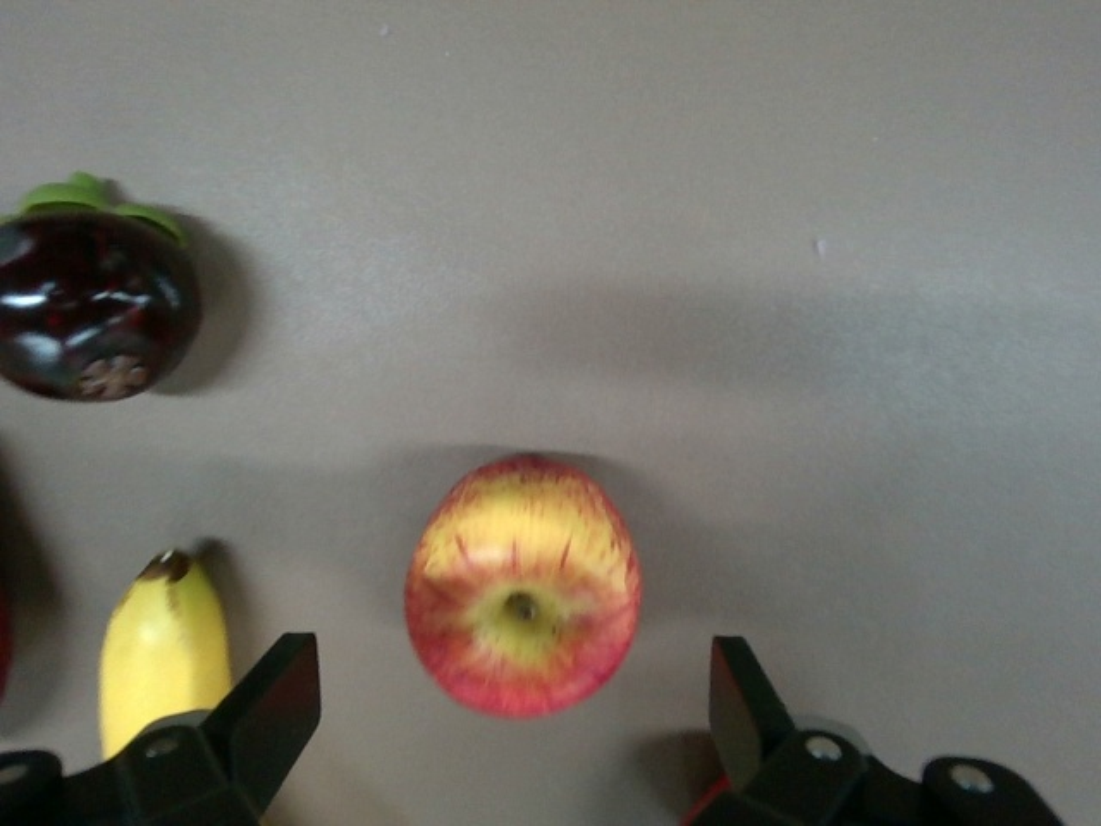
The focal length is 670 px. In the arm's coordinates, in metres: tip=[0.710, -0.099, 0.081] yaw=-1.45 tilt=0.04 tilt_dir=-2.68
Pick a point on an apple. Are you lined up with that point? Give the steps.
Apple: pixel (525, 587)
Spot straight below the gripper: (517, 632)
Error right in the picture ≈ 0.002 m
Error up in the picture ≈ 0.014 m
Picture right, in the arm's axes = (cos(yaw), sin(yaw)) = (cos(-1.45), sin(-1.45)) = (0.121, -0.993)
Picture up, in the arm's axes = (-sin(yaw), cos(yaw)) = (0.993, 0.121)
Move = error right * picture right + error up * picture up = 0.002 * (0.121, -0.993) + 0.014 * (0.993, 0.121) = (0.014, 0.000) m
Goal = tip + move = (0.710, -0.099) + (0.014, 0.000) = (0.724, -0.099) m
Length of the move = sqrt(0.014^2 + 0.000^2) = 0.014 m
Lined up (within 0.02 m)? 0.014 < 0.02, so yes
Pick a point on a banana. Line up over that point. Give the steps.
Banana: pixel (164, 646)
Spot straight below the gripper: (517, 632)
Error right in the picture ≈ -0.119 m
Error up in the picture ≈ -0.018 m
Picture right, in the arm's axes = (cos(yaw), sin(yaw)) = (cos(-1.45), sin(-1.45)) = (0.121, -0.993)
Picture up, in the arm's axes = (-sin(yaw), cos(yaw)) = (0.993, 0.121)
Move = error right * picture right + error up * picture up = -0.119 * (0.121, -0.993) + (-0.018) * (0.993, 0.121) = (-0.032, 0.116) m
Goal = tip + move = (0.710, -0.099) + (-0.032, 0.116) = (0.678, 0.017) m
Length of the move = sqrt((-0.032)^2 + 0.116^2) = 0.120 m
Lined up before the move (within 0.02 m)? 0.120 >= 0.02, so no
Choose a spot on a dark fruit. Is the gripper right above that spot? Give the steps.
Dark fruit: pixel (95, 310)
Spot straight below the gripper: (517, 632)
Error right in the picture ≈ -0.117 m
Error up in the picture ≈ 0.091 m
Picture right, in the arm's axes = (cos(yaw), sin(yaw)) = (cos(-1.45), sin(-1.45)) = (0.121, -0.993)
Picture up, in the arm's axes = (-sin(yaw), cos(yaw)) = (0.993, 0.121)
Move = error right * picture right + error up * picture up = -0.117 * (0.121, -0.993) + 0.091 * (0.993, 0.121) = (0.076, 0.127) m
Goal = tip + move = (0.710, -0.099) + (0.076, 0.127) = (0.786, 0.028) m
Length of the move = sqrt(0.076^2 + 0.127^2) = 0.148 m
Lined up (within 0.02 m)? 0.148 >= 0.02, so no
